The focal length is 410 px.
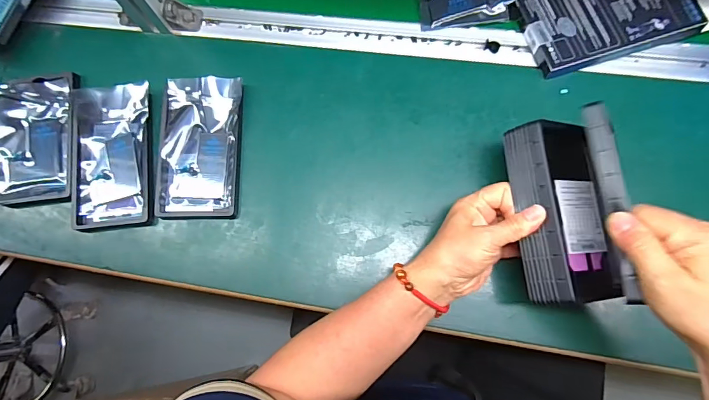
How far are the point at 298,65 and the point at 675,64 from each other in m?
0.415

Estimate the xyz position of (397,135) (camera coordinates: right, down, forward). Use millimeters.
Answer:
(45, -71, 459)

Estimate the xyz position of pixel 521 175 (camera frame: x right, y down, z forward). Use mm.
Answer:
(149, -22, 385)

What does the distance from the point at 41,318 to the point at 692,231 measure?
1.457 m

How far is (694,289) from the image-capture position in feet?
0.945

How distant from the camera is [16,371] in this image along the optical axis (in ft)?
3.527

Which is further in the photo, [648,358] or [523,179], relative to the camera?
[648,358]

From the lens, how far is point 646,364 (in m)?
0.426

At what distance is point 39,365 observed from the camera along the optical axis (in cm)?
100.3

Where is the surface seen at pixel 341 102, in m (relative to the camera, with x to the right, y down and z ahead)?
(-0.016, -0.112, 0.471)

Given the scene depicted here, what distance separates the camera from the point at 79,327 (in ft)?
3.537

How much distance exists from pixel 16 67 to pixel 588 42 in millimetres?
681

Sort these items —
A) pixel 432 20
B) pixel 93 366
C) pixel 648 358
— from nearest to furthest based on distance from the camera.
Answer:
pixel 648 358 → pixel 432 20 → pixel 93 366

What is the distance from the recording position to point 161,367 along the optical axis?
103.9cm

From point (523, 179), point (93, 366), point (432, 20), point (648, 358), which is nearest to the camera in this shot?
point (523, 179)

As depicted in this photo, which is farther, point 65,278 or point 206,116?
point 65,278

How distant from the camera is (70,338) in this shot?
3.493ft

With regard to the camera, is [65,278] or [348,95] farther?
[65,278]

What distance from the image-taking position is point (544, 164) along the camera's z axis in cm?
36.9

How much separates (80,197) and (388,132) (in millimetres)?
364

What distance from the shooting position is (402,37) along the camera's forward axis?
49.5 cm

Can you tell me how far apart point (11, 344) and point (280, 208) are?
110.0 cm

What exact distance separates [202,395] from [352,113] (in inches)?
12.61
